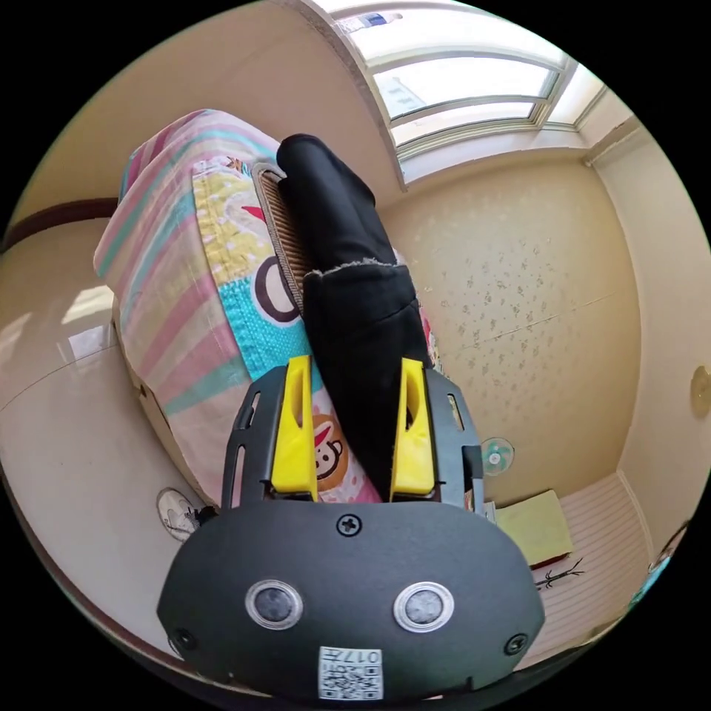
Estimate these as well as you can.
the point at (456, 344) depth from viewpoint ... 1712 mm
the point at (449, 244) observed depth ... 1460 mm
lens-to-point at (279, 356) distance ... 187 mm
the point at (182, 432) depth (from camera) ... 250 mm
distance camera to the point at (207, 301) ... 159 mm
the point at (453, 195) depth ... 1292 mm
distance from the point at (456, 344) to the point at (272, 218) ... 1784 mm
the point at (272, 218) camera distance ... 209 mm
